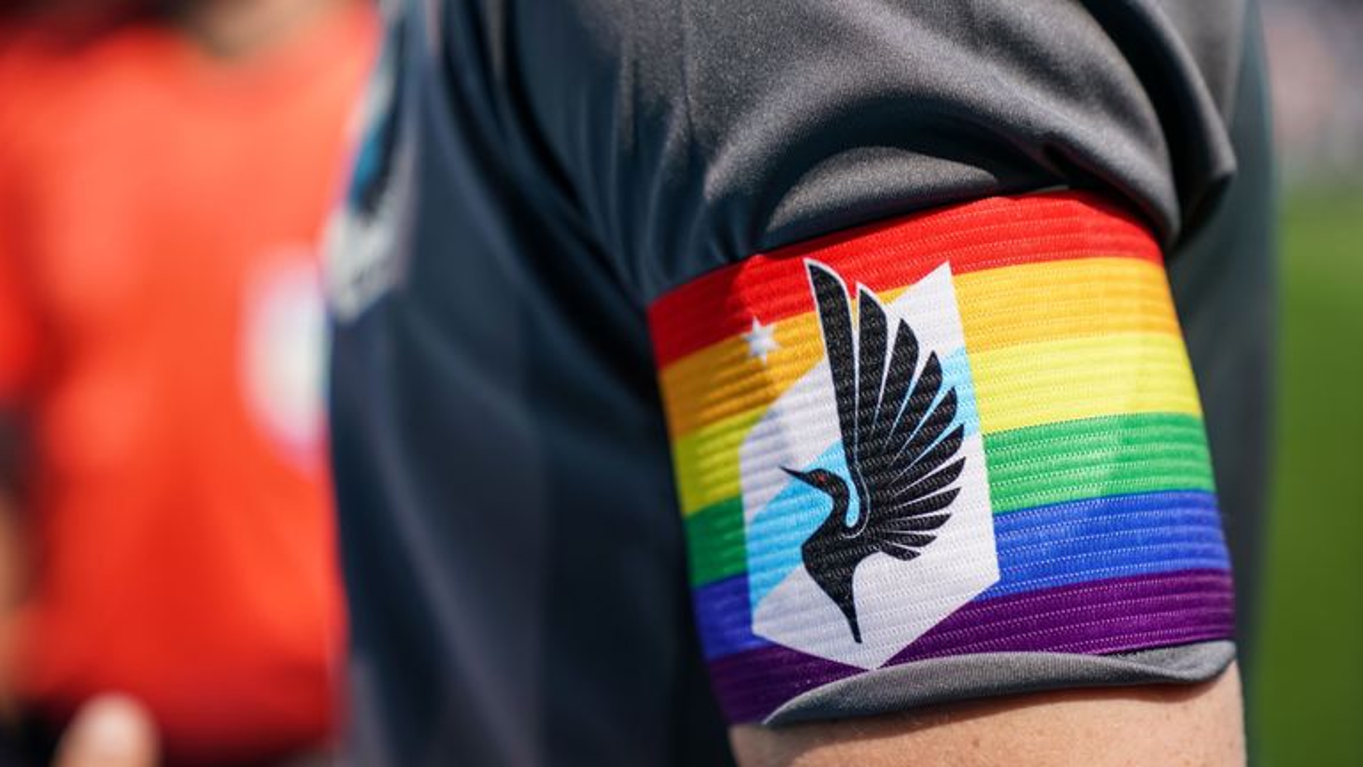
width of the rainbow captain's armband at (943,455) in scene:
9 cm
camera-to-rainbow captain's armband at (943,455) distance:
42 cm
